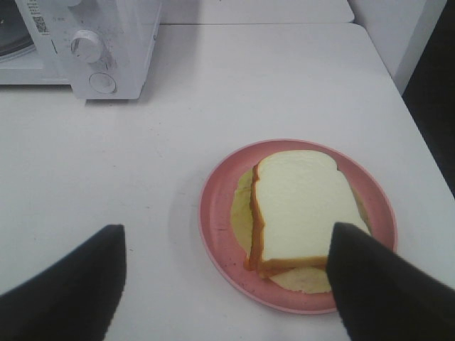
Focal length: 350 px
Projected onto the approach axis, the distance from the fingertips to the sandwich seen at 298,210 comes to 210 mm.
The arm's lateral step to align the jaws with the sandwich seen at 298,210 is 76 mm to the right.
